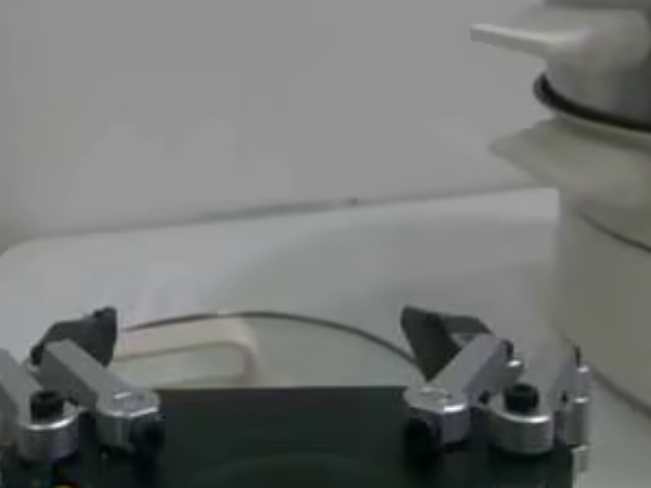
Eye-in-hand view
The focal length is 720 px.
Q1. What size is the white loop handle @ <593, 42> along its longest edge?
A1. around 3.3 in

